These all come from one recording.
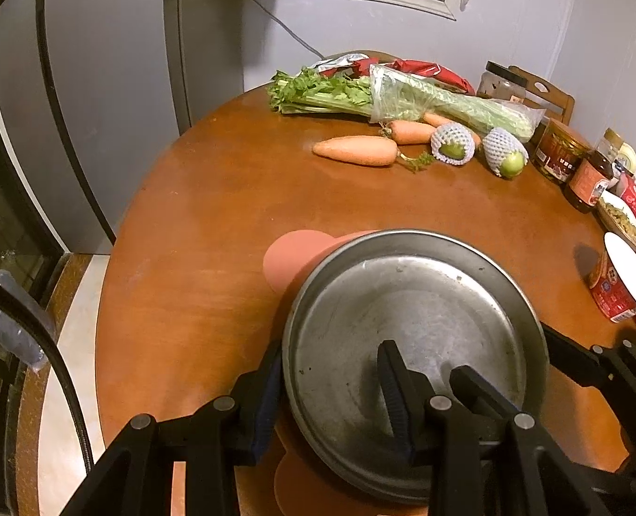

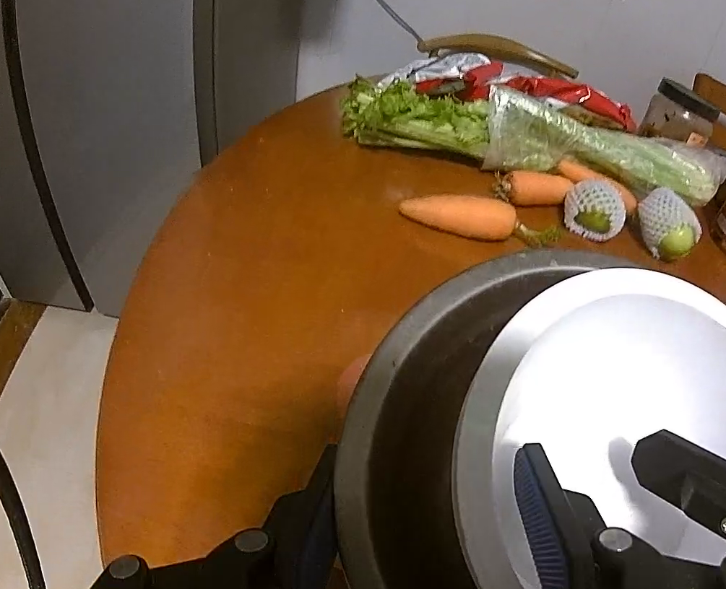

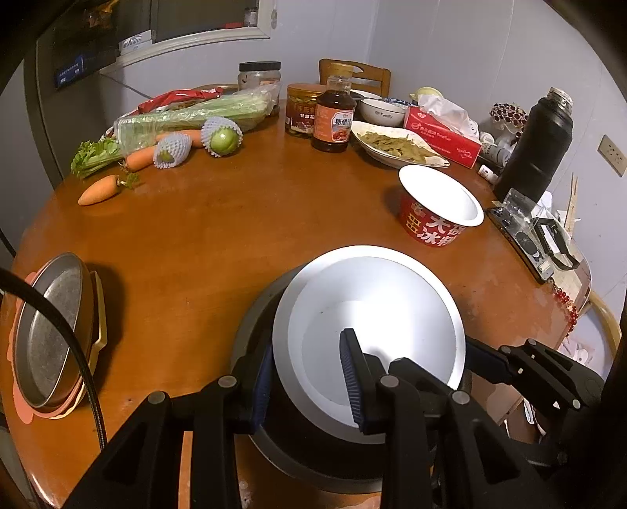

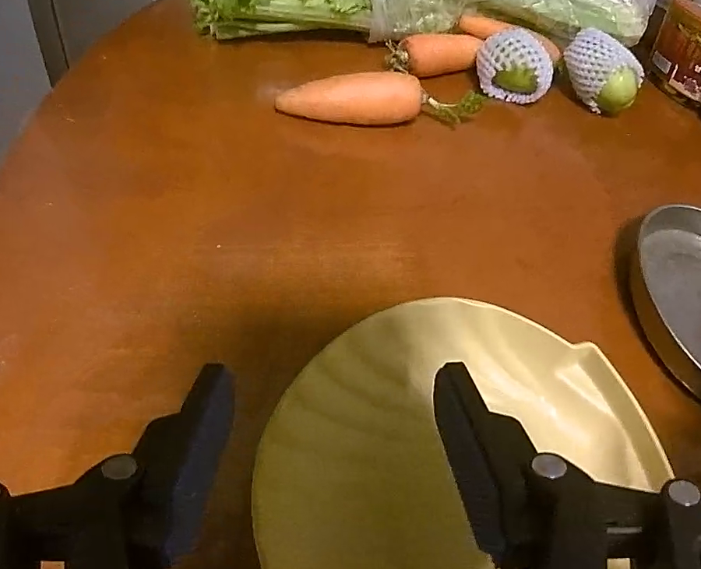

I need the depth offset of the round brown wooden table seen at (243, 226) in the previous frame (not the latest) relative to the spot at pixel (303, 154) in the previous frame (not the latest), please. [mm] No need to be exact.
-110 millimeters.
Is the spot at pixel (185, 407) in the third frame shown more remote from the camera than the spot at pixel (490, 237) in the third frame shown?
Nope.
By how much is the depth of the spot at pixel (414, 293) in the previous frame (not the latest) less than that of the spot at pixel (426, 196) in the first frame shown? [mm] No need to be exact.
128 millimeters.
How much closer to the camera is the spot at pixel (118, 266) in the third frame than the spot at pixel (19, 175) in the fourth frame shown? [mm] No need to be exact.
50 millimeters.
